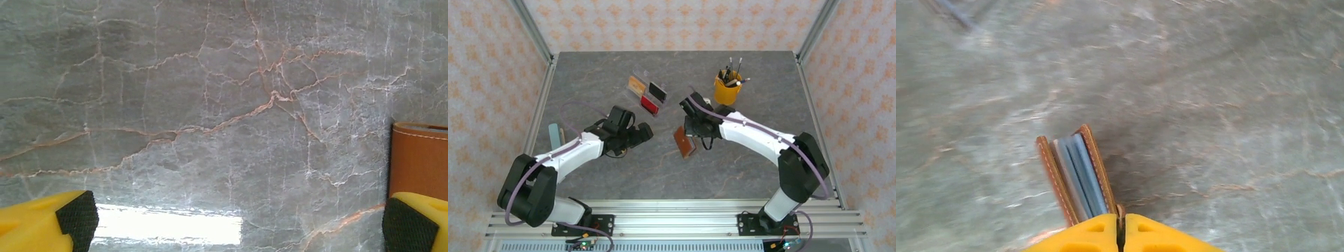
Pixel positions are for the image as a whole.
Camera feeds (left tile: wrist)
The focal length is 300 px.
What about the card holder at (435, 163), within 74 millimeters of the jaw tips? Answer yes or no.
Answer: No.
